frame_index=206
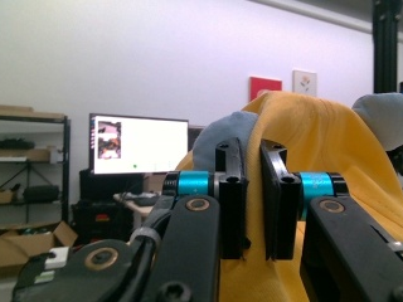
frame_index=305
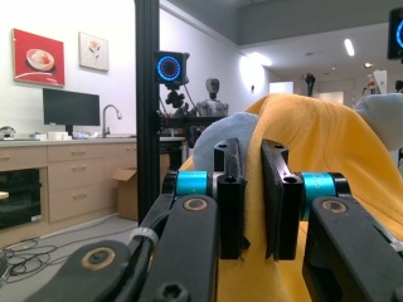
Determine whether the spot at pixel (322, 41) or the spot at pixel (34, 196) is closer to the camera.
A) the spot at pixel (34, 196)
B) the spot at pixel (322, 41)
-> A) the spot at pixel (34, 196)
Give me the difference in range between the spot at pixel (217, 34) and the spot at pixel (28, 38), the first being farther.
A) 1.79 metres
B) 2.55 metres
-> B) 2.55 metres
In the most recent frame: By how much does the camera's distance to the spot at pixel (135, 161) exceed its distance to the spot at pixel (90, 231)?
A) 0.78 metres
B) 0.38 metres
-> A) 0.78 metres
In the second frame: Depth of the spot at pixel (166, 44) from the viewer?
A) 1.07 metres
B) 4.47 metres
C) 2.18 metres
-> B) 4.47 metres
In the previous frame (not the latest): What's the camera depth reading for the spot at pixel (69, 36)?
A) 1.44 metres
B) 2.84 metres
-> B) 2.84 metres
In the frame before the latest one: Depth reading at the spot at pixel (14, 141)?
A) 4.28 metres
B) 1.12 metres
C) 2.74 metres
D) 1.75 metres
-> C) 2.74 metres
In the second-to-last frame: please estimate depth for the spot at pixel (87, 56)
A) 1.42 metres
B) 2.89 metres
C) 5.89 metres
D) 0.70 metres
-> B) 2.89 metres
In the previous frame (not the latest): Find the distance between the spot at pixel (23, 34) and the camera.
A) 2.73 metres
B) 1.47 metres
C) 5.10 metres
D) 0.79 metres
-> A) 2.73 metres
